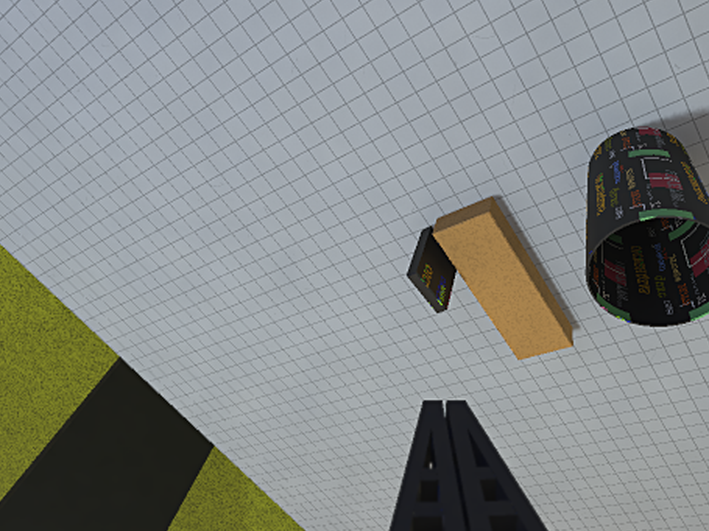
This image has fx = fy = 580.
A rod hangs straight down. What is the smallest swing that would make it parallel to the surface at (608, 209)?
Approx. 2 deg
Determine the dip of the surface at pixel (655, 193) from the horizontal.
Approx. 88 deg
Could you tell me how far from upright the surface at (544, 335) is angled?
Approx. 90 deg
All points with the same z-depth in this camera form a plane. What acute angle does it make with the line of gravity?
Approx. 47 deg
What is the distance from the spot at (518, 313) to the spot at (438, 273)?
Approx. 0.06m
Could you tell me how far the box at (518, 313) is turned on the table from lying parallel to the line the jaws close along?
Approx. 56 deg
